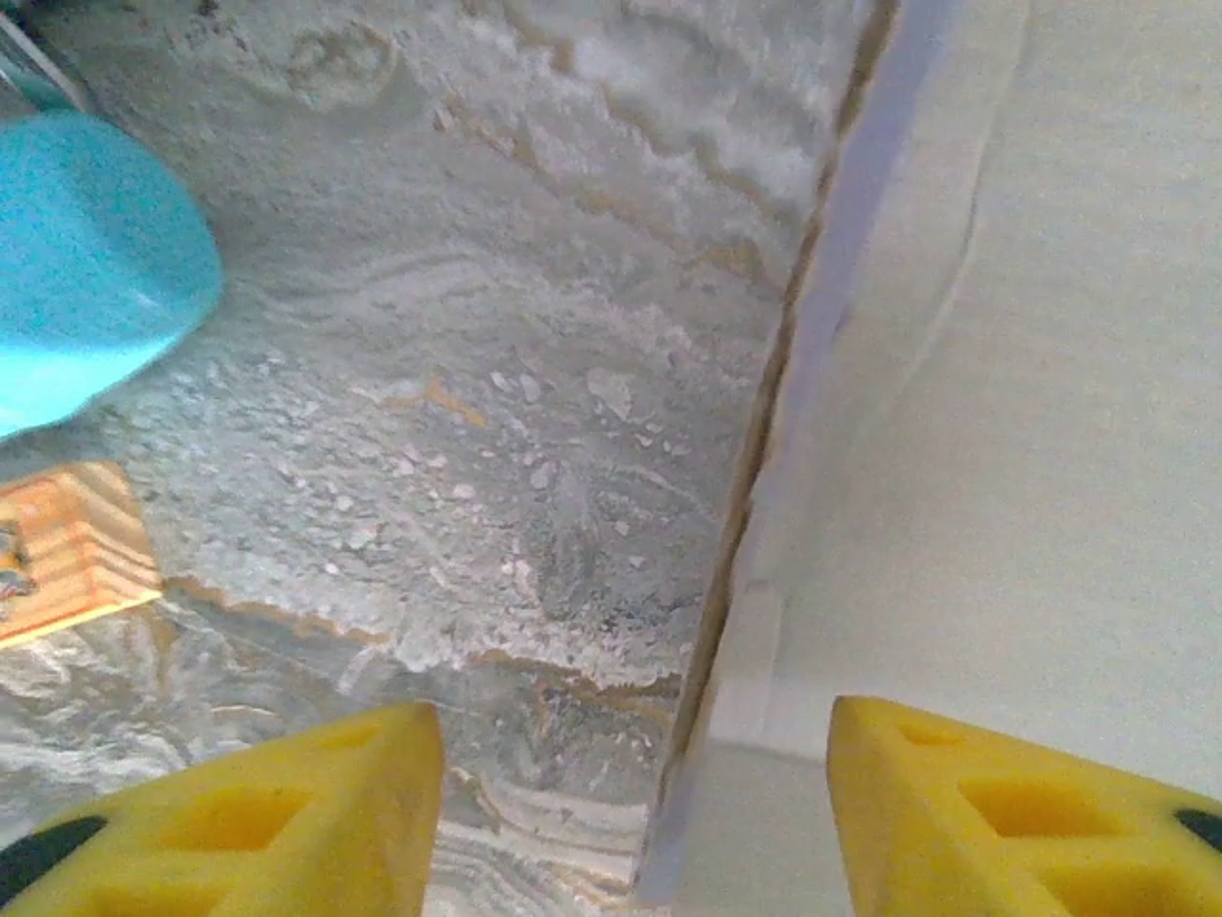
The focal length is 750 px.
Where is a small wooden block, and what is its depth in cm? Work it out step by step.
Pixel: (90, 564)
Edges: (37, 475), (83, 619)
Size in the image = sqrt((83 - 37)^2 + (619 - 475)^2) = 151 px
Real size ≈ 2.9 cm
Depth = focal length * real size / size in the image = 750 * 2.9 / 151 = 14.4 cm
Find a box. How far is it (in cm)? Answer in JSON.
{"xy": [974, 530], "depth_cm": 13.7}
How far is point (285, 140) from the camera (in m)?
0.148
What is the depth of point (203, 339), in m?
0.151
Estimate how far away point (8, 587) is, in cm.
14.1
